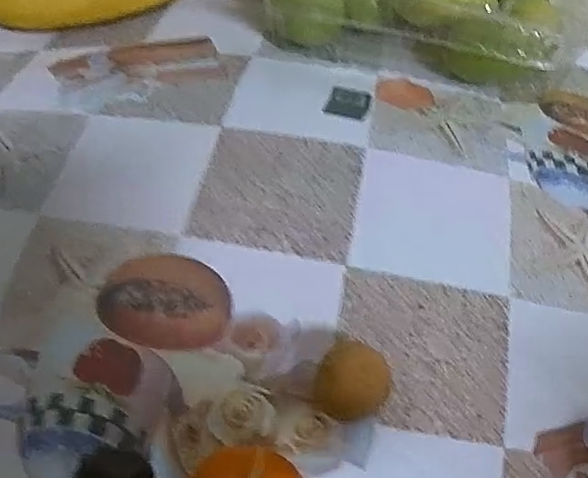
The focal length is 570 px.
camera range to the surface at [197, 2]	33.7 centimeters.
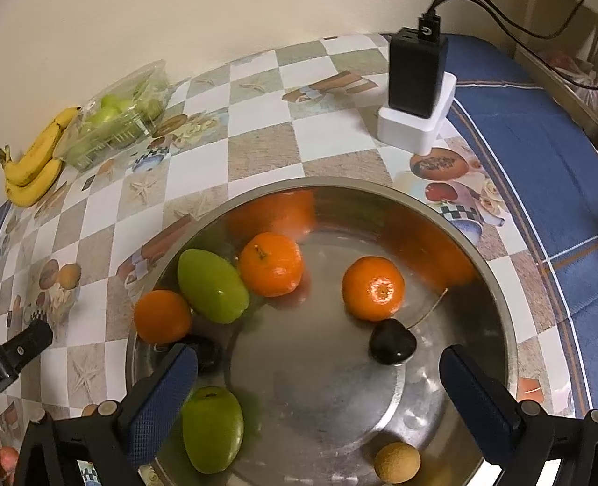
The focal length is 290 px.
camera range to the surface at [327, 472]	13.2 centimeters.
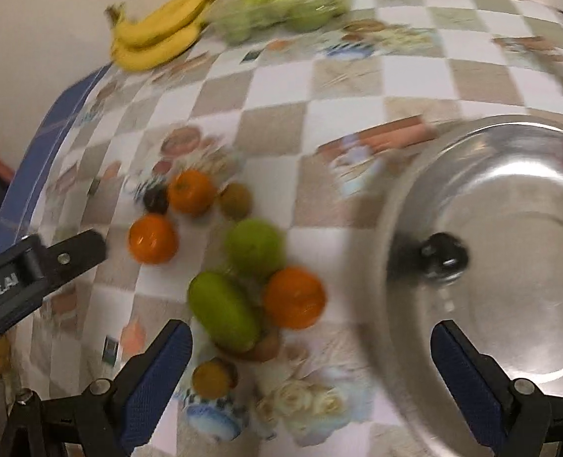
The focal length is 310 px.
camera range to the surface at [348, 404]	15.5 centimeters.
